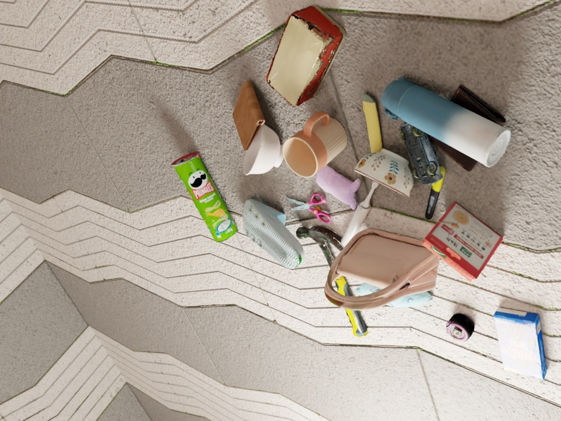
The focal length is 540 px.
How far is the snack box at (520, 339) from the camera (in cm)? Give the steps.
Edges: (499, 307), (543, 379)
Physical size across the view: about 16.9 cm
Apparent size = sqrt((543 - 499)^2 + (379 - 307)^2) = 84 px
Depth = focal length * physical size / apparent size = 540 * 16.9 / 84 = 108.6 cm
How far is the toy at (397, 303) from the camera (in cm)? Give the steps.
Edges: (354, 290), (429, 301)
Physical size across the view: about 16.4 cm
Apparent size = sqrt((429 - 354)^2 + (301 - 290)^2) = 76 px
Depth = focal length * physical size / apparent size = 540 * 16.4 / 76 = 116.5 cm
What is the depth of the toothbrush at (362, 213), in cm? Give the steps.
Edges: (376, 182), (344, 247)
Physical size across the view: about 15.3 cm
Apparent size = sqrt((376 - 344)^2 + (247 - 182)^2) = 72 px
Depth = focal length * physical size / apparent size = 540 * 15.3 / 72 = 114.8 cm
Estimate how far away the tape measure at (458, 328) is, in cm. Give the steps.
Edges: (449, 320), (471, 335)
Physical size across the view: about 5.8 cm
Apparent size = sqrt((471 - 449)^2 + (335 - 320)^2) = 27 px
Depth = focal length * physical size / apparent size = 540 * 5.8 / 27 = 116.0 cm
